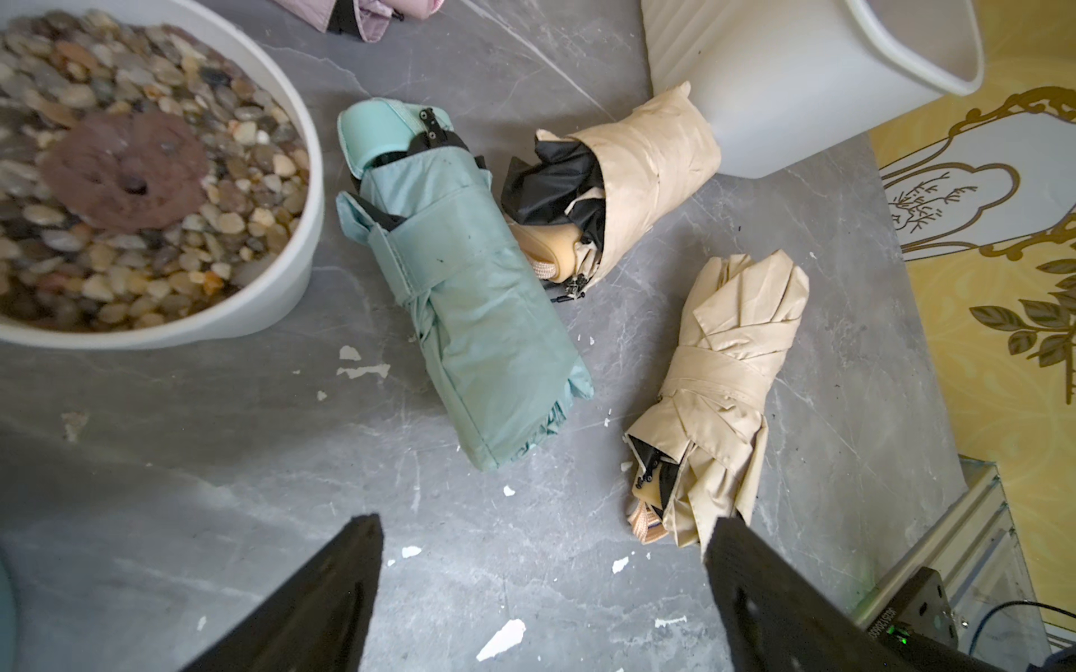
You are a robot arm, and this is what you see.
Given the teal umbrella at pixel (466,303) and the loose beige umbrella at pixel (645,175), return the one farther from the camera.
The loose beige umbrella is farther.
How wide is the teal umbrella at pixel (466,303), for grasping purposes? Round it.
I'd say 6 centimeters.
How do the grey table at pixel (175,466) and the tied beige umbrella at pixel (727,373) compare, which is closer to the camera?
It looks like the grey table is nearer.
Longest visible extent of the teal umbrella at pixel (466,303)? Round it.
About 16 centimeters.
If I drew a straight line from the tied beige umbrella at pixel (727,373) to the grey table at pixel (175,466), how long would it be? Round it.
About 27 centimeters apart.
